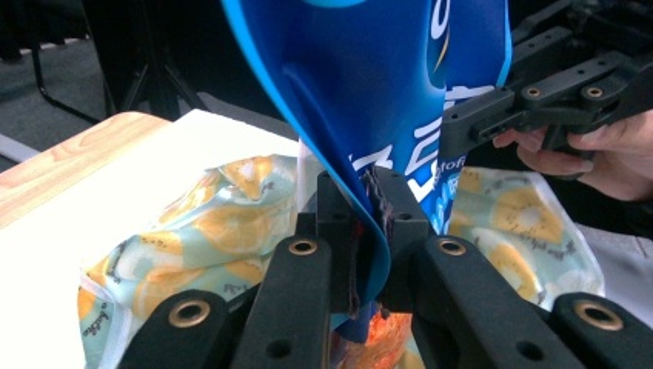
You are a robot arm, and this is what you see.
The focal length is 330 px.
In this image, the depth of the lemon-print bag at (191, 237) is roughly 20.5 centimeters.
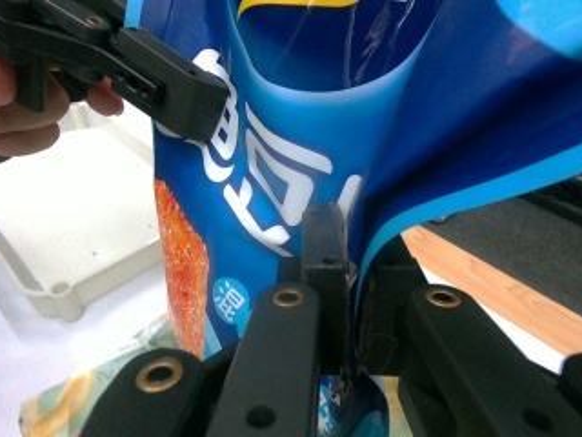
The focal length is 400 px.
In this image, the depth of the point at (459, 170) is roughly 6.6 centimeters.
